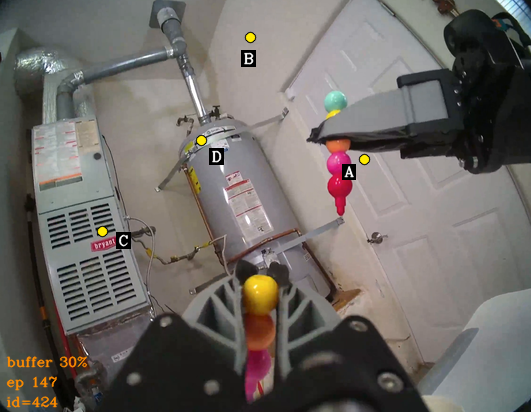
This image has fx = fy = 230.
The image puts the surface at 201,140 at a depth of 5.2 feet.
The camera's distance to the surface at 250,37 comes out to 5.8 feet.
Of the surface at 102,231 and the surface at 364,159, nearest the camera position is the surface at 102,231.
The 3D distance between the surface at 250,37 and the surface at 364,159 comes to 4.5 feet.
